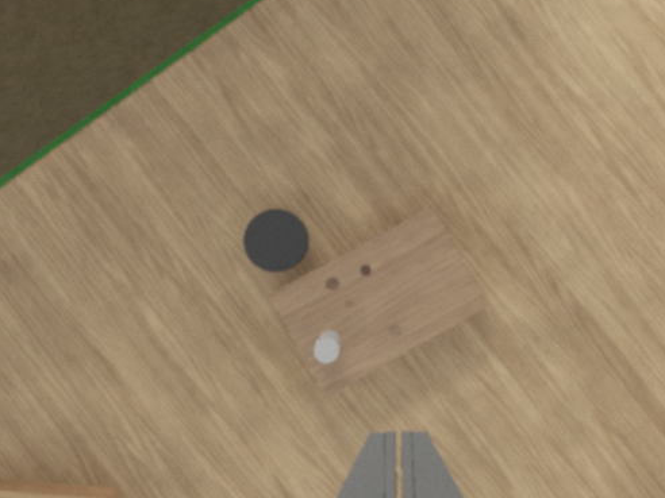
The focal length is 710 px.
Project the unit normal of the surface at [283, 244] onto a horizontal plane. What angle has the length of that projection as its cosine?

approximately 90 degrees

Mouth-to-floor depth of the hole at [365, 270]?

approximately 0.6 cm

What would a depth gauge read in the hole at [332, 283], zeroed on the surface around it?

approximately 0.4 cm

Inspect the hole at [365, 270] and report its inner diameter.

approximately 0.8 cm

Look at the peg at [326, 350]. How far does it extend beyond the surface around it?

approximately 4.7 cm

